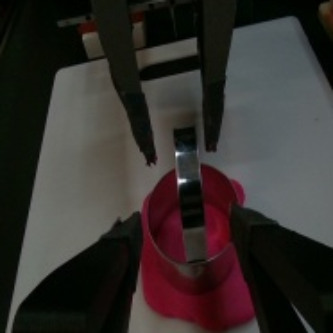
Compute the depth of the spot at pixel (213, 183) in camera coordinates. (Unit: cm) 20.1 centimeters
From where the camera is, is the spot at pixel (328, 33) the more distant one compared to the spot at pixel (135, 321)? (yes/no) yes
If you stretched a string from the spot at pixel (56, 281) straight to the spot at pixel (81, 95), how long would it be (cm)? 27.1 centimeters
The spot at pixel (56, 281) is how far from the camera (cm)? 8.2 centimeters
What distance is the spot at pixel (81, 95) from the camera at (cm)? 33.0 centimeters
Tell me how far into the scene the spot at pixel (165, 314) sits, measured from the camera. (Unit: cm) 18.4 centimeters
What's the distance to the spot at pixel (273, 208) from the camera position (cm)? 21.4 centimeters
